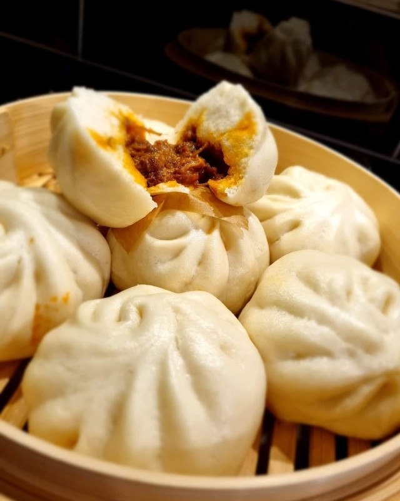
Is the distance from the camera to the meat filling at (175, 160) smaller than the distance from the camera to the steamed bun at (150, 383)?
No.
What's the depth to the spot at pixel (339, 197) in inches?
Looks like 13.8 inches.
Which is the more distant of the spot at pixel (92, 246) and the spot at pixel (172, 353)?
The spot at pixel (92, 246), I'd say.
